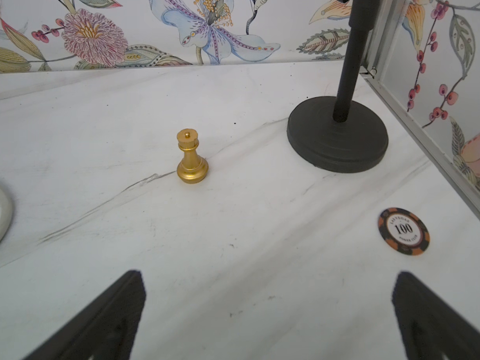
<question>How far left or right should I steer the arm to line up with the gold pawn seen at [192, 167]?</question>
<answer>0.073 meters left or so.</answer>
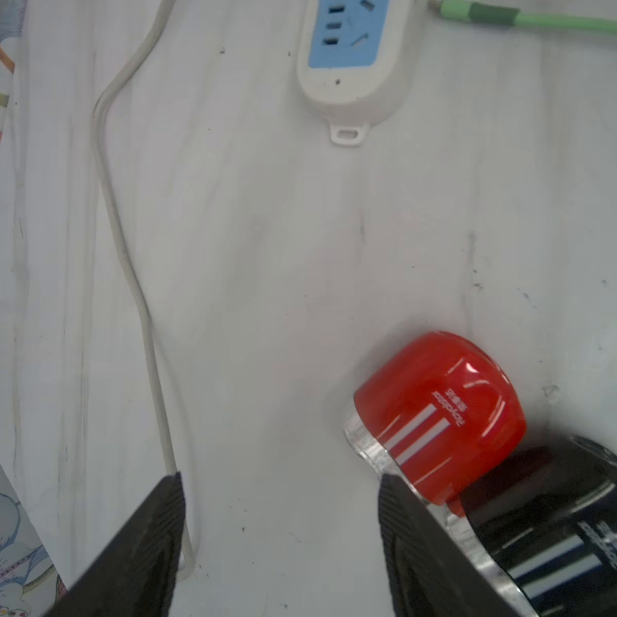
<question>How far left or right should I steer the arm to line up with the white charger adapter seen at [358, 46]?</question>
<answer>0.033 meters right or so.</answer>
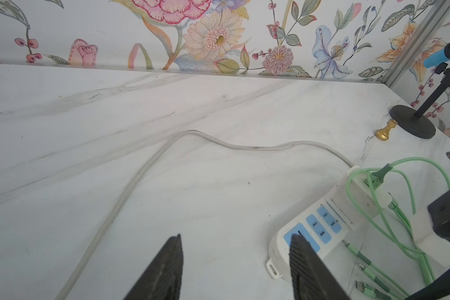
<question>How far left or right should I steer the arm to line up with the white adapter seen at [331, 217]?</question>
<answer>0.123 meters right or so.</answer>
